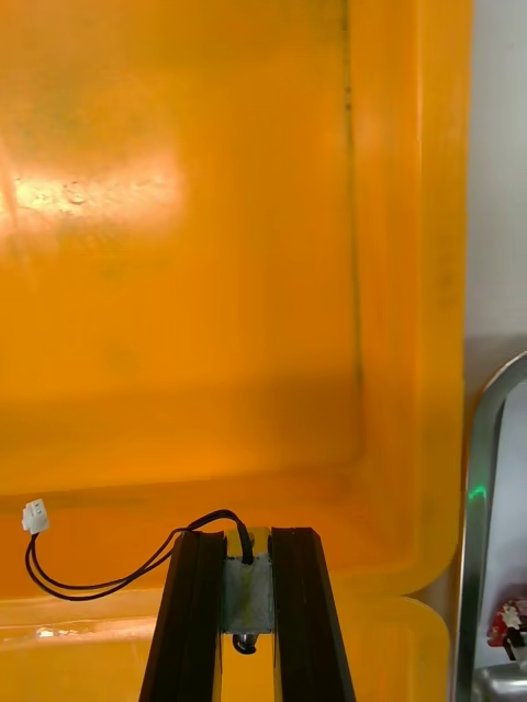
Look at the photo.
What is the distance between the camera and the surface at column 417, row 222? (Unit: inches) Return JSON. -> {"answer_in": 5.1}
whats closer to the camera the surface at column 112, row 24 or the surface at column 413, row 71
Return JSON. -> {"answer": "surface at column 413, row 71"}
Could you estimate how far the surface at column 279, row 407 is from the camera? (Unit: inches) Return JSON. -> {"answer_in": 8.7}
